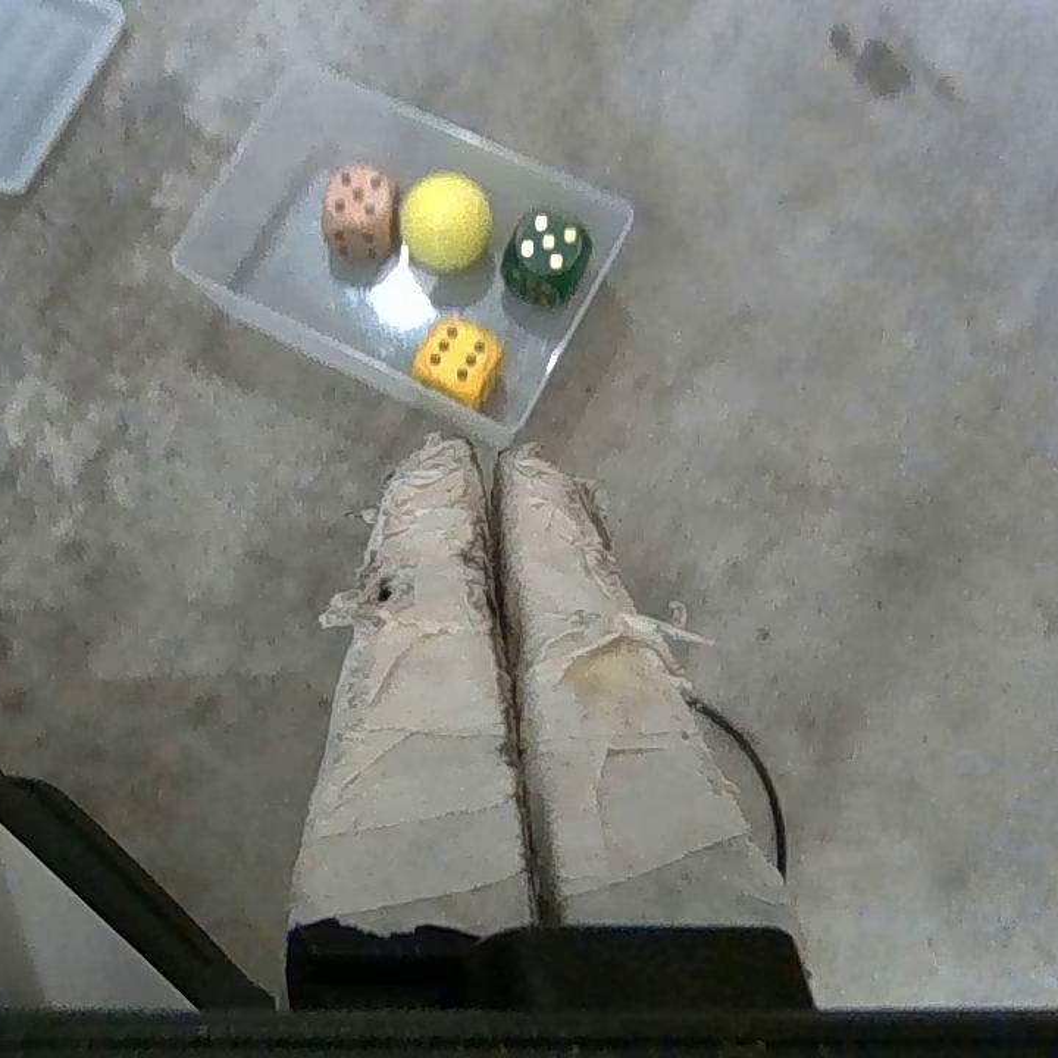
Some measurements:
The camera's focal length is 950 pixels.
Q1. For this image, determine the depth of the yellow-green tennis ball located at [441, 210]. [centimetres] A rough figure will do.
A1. 65 cm

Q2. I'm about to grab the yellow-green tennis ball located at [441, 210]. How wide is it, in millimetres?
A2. 63 mm

